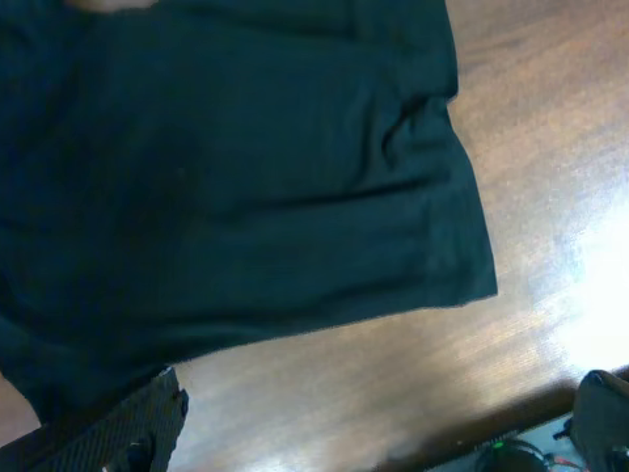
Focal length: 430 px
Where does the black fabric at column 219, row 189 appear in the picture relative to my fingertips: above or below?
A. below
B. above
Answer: B
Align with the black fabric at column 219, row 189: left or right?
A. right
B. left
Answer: B
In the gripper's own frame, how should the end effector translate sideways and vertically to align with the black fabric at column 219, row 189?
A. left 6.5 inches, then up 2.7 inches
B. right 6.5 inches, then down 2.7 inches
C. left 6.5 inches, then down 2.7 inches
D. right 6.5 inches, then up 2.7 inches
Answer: C
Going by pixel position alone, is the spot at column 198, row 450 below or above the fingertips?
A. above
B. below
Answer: B
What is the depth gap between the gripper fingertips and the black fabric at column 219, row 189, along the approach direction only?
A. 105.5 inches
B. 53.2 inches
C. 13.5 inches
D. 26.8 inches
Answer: C
